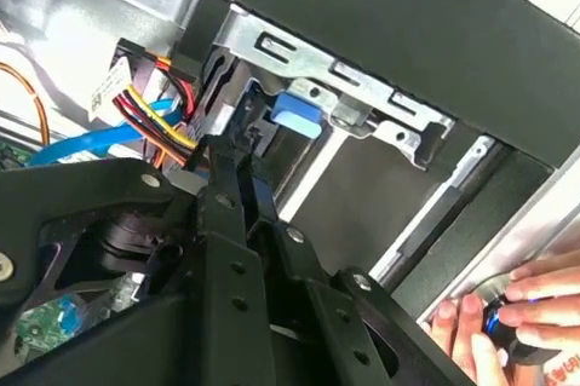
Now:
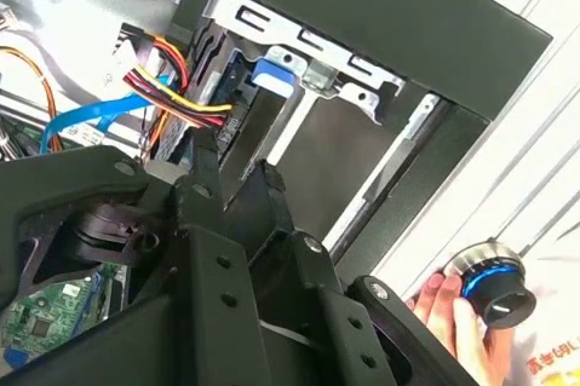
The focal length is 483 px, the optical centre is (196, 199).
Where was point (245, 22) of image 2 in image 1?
[265, 51]
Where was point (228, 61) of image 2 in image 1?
[243, 91]
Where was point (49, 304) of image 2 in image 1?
[43, 332]
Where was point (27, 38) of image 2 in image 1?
[18, 51]
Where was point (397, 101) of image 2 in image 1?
[444, 143]
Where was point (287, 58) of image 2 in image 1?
[314, 92]
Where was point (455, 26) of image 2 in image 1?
[521, 58]
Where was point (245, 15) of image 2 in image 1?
[266, 43]
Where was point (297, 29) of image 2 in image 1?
[328, 61]
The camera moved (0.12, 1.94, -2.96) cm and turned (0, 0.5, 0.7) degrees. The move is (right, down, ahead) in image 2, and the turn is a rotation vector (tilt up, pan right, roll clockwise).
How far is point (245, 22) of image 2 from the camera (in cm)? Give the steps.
Match in image 1: (265, 51)
Lens distortion: small
Without the rotation = (265, 51) rotated by (0, -0.5, -0.7) degrees = (259, 50)
Parallax in y = 50 - 22 = 28 px
Pixels from centre = 50 - 199 = -149 px
Depth = (focal length * move down - pixels from centre * move ahead) / parallax = (483 * 1.94 - (-149) * (-2.96)) / 28 = (937.02 - 441.04) / 28 = 495.98 / 28 = 17.7 cm
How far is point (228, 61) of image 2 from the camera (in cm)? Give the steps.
Match in image 1: (243, 91)
Lens distortion: small
Without the rotation = (243, 91) rotated by (0, -0.5, -0.7) degrees = (237, 91)
Parallax in y = 91 - 61 = 30 px
Pixels from centre = 91 - 199 = -108 px
Depth = (focal length * move down - pixels from centre * move ahead) / parallax = (483 * 1.94 - (-108) * (-2.96)) / 30 = (937.02 - 319.68) / 30 = 617.34 / 30 = 20.6 cm
